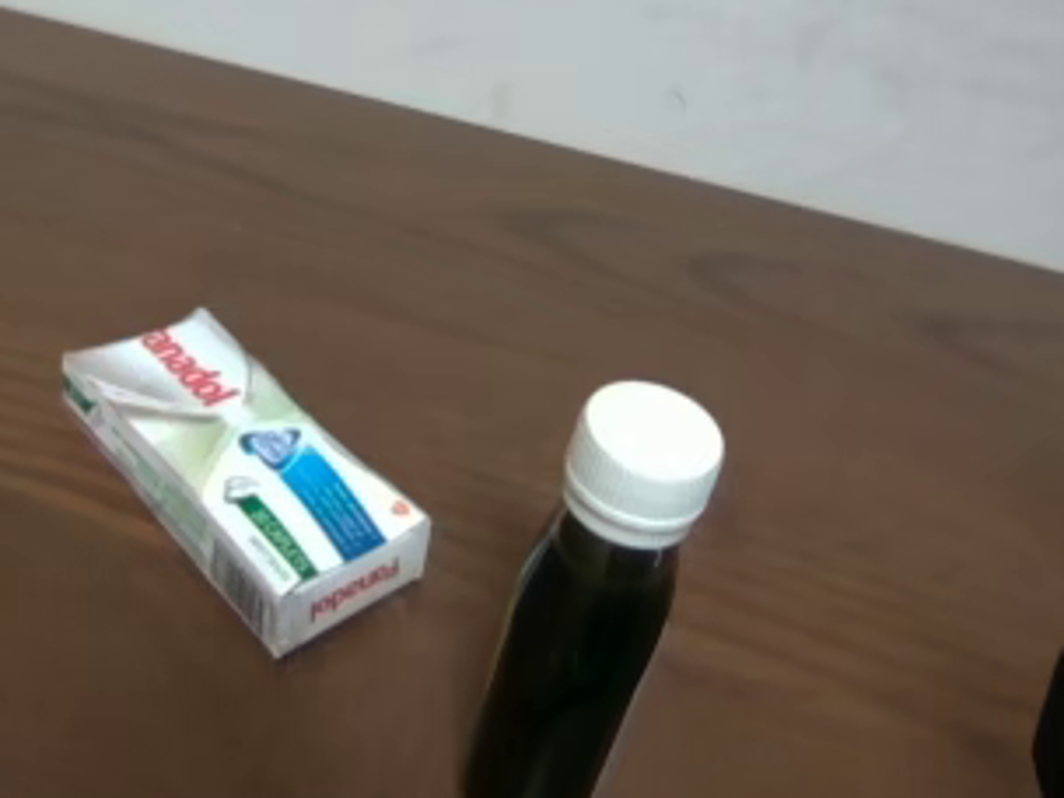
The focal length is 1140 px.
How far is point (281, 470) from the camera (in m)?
0.308
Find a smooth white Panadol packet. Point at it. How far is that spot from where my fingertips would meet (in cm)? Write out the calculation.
Where the fingertips would meet: at (461, 706), depth ≈ 9.5 cm
Smooth white Panadol packet: at (299, 530), depth ≈ 29.5 cm
Forward = object depth − fingertip depth = 29.5 − 9.5 = 20.0 cm
Right of the fingertips ≈ -4.4 cm
Down from the fingertips ≈ 2.5 cm
Total distance = √(forward² + right² + down²) = √(20.0² + (-4.4)² + 2.5²) = 20.6 cm
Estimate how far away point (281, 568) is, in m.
0.286
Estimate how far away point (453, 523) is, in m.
0.355
